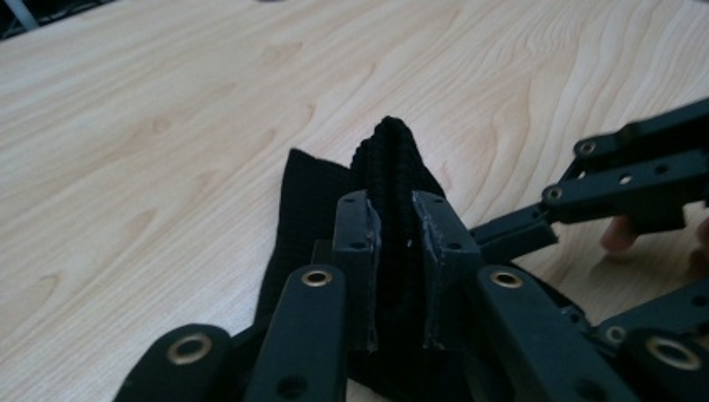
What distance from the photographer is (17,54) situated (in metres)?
0.276

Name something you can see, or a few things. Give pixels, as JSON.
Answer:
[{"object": "black sock", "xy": [393, 193]}]

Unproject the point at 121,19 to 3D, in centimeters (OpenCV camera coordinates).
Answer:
(-20.1, -15.7, 30.9)

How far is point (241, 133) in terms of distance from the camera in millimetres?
228

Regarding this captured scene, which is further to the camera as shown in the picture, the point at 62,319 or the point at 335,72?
the point at 335,72

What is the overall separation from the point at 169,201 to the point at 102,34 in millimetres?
199

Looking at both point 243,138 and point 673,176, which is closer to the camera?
point 673,176

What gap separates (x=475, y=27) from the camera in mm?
302

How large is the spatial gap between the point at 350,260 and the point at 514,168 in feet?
0.539

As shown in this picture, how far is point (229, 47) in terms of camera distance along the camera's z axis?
285 millimetres

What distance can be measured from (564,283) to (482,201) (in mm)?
55

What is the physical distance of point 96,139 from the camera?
0.737 ft

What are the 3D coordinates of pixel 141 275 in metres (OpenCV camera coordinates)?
(-0.102, 0.035, 0.172)

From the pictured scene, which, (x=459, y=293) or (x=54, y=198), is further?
(x=54, y=198)

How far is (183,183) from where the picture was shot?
20.5 centimetres

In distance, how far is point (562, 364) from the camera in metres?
0.050

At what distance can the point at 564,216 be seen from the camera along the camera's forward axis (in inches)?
5.71

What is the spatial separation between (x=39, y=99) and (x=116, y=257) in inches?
6.09
